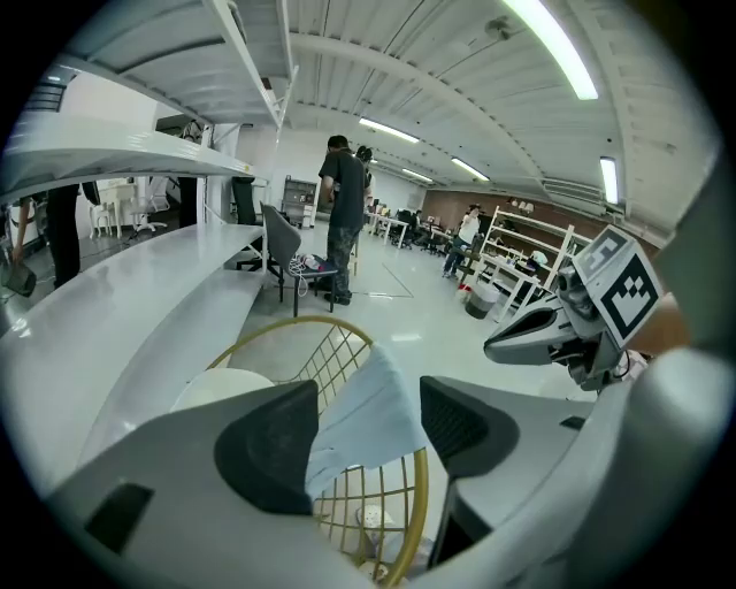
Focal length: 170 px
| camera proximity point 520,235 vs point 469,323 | point 469,323 |
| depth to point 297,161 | 382 centimeters |
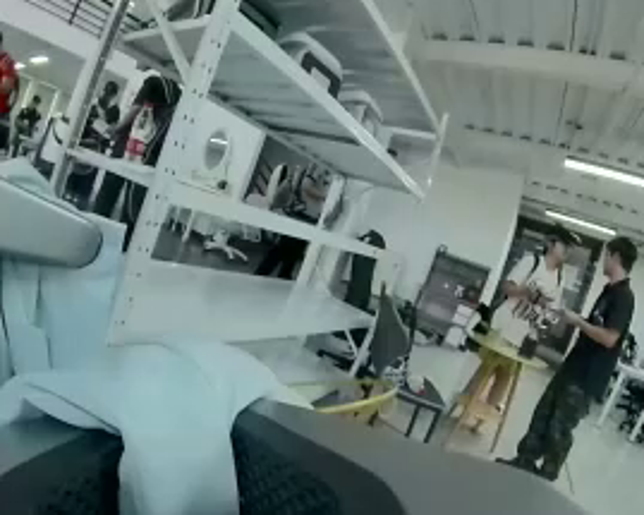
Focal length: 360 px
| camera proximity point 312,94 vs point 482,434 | point 312,94 |
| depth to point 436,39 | 288 centimeters |
